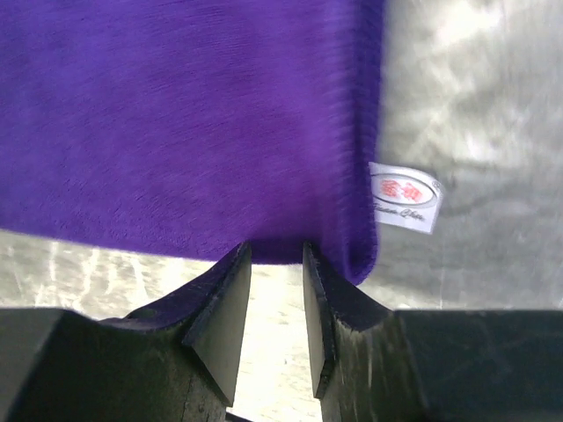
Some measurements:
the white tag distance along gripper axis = 0.8cm
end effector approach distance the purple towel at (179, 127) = 3.6cm
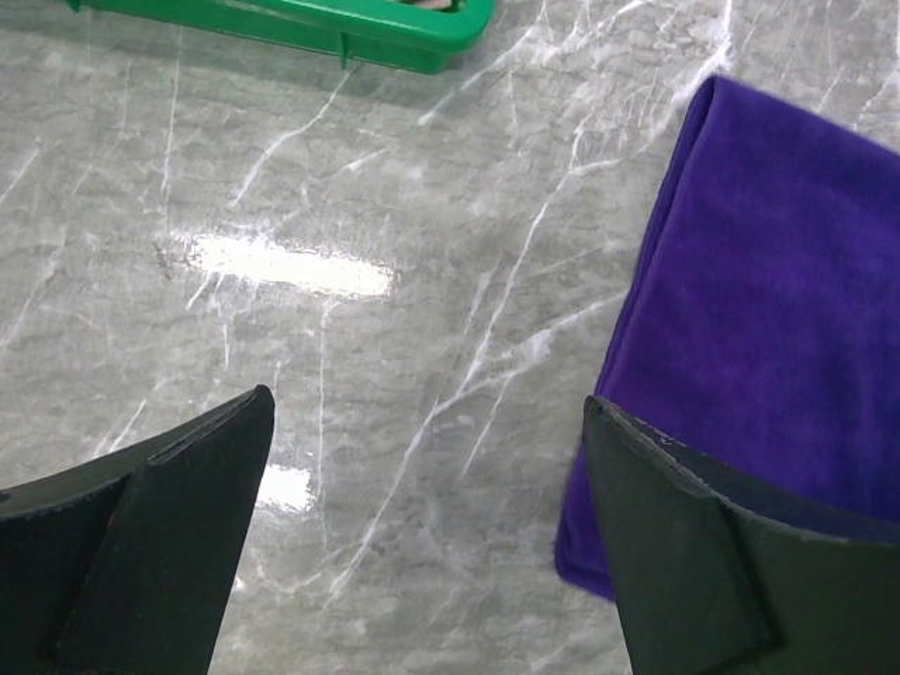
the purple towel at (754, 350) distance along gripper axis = 10.7cm
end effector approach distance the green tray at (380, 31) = 16.2cm
